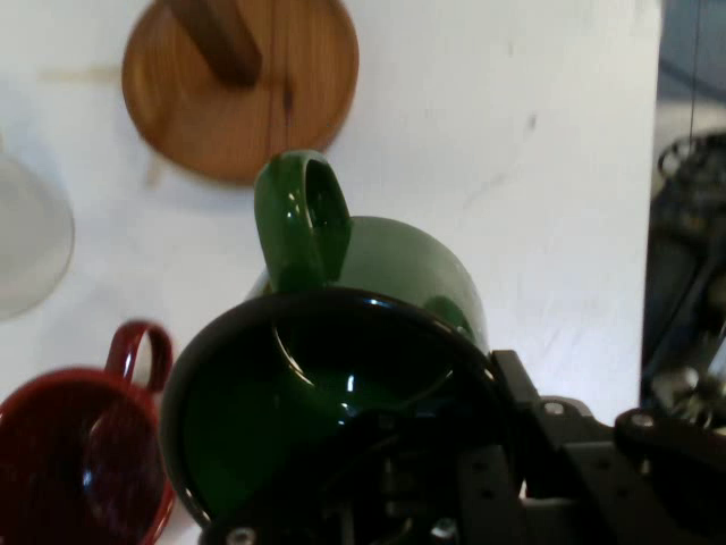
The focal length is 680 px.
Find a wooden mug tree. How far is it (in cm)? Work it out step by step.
Location: (235, 82)
Opposite edges: (124, 91), (353, 91)
Size in pixels = 353 - 124 = 229 px
True size ≈ 14.5 cm
Distance = focal length · true size / size in pixels = 680 · 14.5 / 229 = 43.1 cm
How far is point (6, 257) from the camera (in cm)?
37.1
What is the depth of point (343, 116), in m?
0.421
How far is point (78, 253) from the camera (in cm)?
42.8
